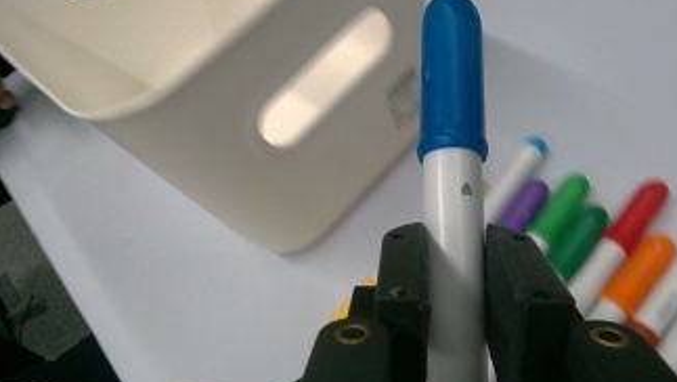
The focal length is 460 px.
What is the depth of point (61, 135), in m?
0.409
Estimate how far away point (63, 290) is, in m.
1.235
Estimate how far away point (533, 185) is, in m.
0.260
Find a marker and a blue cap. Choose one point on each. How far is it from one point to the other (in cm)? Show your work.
Marker: pixel (453, 147), depth ≈ 10.4 cm
Blue cap: pixel (453, 118), depth ≈ 10.7 cm
Offset in the image plane ≈ 0.7 cm
Depth offset = 10.7 - 10.4 = 0.3 cm
Total distance = sqrt(offset in the image plane^2 + depth offset^2) = sqrt(0.7^2 + 0.3^2) = 0.8 cm
